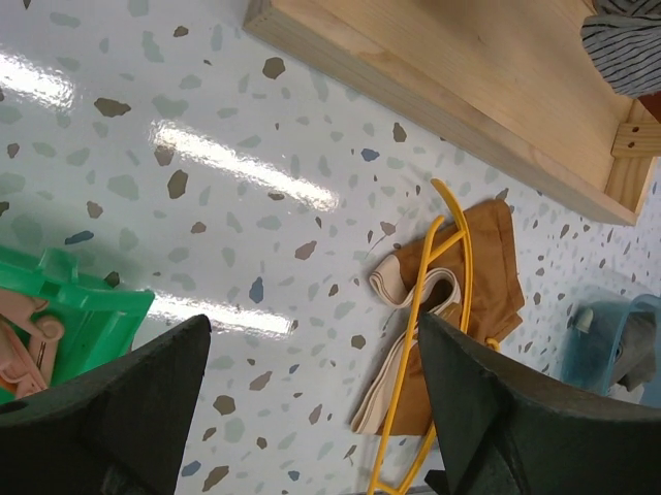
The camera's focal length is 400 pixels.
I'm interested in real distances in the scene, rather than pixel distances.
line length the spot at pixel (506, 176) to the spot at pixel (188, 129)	35.5 centimeters
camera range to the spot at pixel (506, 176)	46.7 centimeters
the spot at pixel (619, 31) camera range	21.3 centimeters
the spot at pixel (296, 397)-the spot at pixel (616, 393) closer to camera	the spot at pixel (296, 397)
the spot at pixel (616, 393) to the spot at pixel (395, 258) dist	57.3 centimeters
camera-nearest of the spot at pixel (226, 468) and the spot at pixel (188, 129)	the spot at pixel (188, 129)
